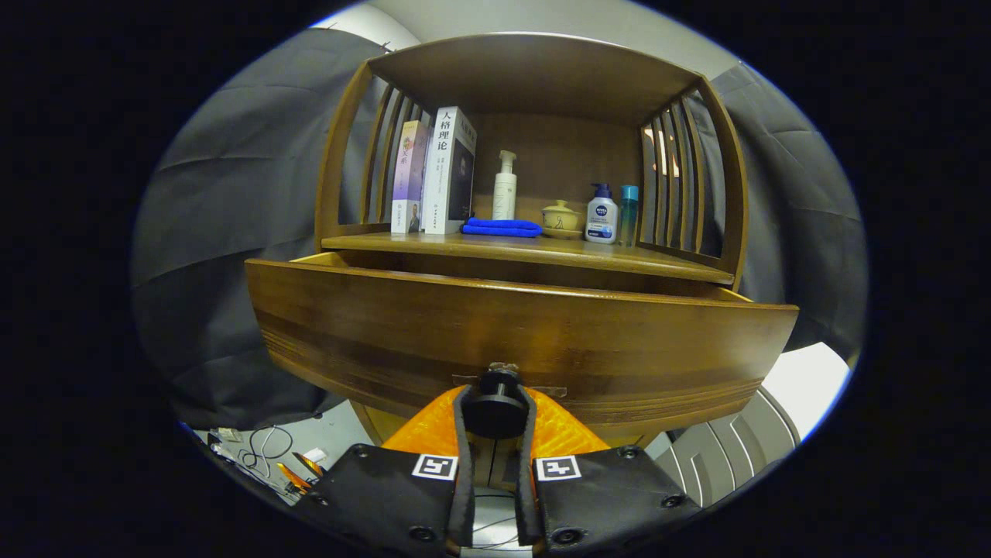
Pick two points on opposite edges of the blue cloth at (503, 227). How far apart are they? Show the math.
True size ≈ 13.2 cm
Opposite edges: (464, 225), (541, 229)
Size in pixels = √((541 − 464)² + (229 − 225)²) = 77 px
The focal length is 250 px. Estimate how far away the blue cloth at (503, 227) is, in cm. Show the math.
Distance = focal length × true size ÷ size in pixels = 250 × 13.2 ÷ 77 = 42.9 cm
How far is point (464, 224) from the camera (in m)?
0.44
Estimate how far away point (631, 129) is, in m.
0.45
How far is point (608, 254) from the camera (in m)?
0.27
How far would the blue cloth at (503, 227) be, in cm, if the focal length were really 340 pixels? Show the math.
Distance = focal length × true size ÷ size in pixels = 340 × 13.2 ÷ 77 = 58.3 cm
